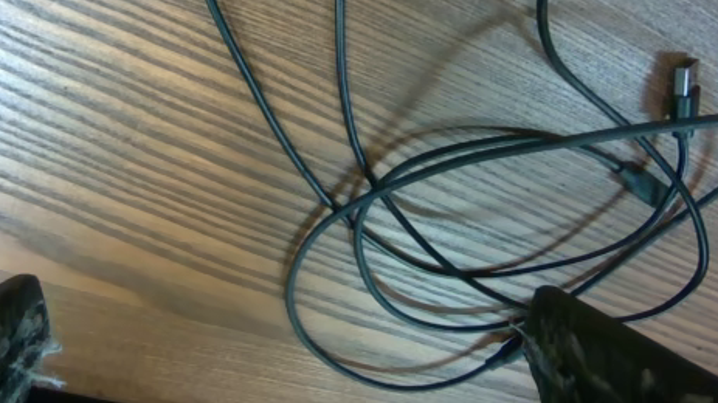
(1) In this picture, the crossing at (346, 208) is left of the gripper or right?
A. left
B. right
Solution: B.
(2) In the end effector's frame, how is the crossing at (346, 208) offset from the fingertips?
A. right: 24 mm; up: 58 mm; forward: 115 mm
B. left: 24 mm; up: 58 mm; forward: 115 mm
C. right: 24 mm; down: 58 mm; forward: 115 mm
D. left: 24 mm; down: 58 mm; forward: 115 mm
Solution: C.
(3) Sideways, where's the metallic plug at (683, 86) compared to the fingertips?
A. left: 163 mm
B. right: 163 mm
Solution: B.
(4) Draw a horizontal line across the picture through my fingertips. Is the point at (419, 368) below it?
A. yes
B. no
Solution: A.
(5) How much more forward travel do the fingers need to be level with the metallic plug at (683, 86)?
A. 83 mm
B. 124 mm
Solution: B.
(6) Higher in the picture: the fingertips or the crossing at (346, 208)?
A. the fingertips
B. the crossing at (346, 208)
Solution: B.
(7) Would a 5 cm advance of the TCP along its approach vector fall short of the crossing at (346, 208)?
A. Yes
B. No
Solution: A.
